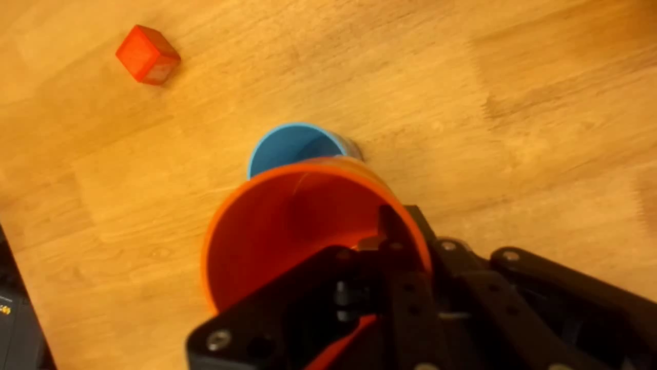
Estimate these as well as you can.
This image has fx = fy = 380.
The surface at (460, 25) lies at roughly 11 inches from the camera.
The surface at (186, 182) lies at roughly 15 inches from the camera.
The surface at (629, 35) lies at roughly 10 inches from the camera.
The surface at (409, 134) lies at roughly 12 inches from the camera.
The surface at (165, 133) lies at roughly 15 inches from the camera.
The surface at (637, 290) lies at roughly 11 inches from the camera.
